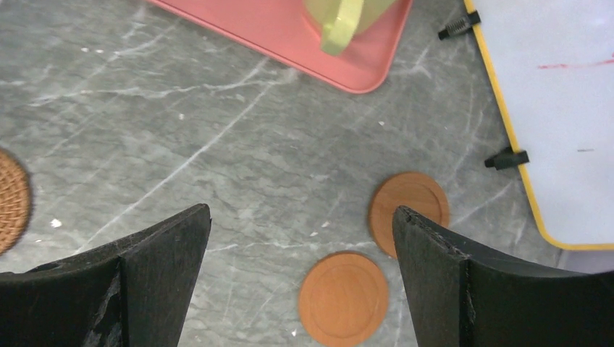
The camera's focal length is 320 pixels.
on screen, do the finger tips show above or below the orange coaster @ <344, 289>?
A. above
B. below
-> A
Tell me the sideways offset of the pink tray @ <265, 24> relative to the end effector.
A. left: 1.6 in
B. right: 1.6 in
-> A
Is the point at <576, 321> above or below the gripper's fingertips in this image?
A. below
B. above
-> A
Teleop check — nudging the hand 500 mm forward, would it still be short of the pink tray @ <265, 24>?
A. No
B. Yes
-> A
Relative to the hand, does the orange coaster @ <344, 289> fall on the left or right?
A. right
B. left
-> A
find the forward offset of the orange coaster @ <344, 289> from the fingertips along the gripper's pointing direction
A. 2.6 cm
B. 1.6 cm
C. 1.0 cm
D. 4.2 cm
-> A
